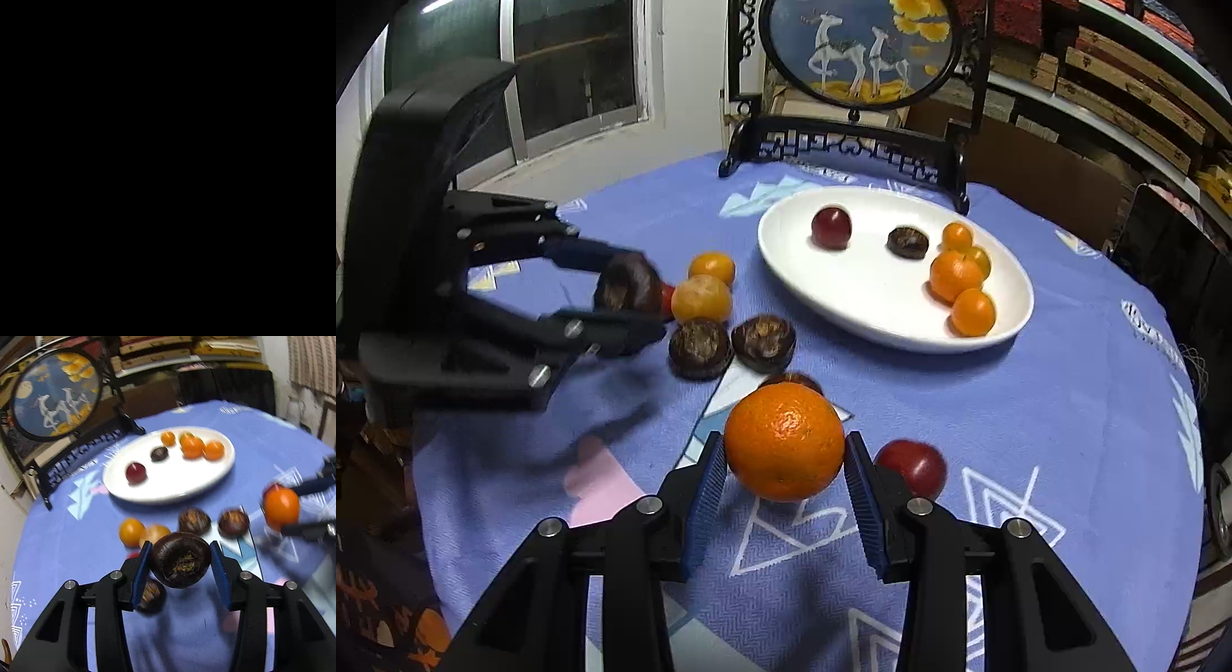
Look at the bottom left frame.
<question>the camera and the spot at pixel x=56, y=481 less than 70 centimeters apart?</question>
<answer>Yep.</answer>
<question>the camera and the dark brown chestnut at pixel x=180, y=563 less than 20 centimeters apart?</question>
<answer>Yep.</answer>
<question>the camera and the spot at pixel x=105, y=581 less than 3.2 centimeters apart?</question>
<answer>Nope.</answer>
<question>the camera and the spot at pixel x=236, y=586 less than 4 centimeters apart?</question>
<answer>Nope.</answer>
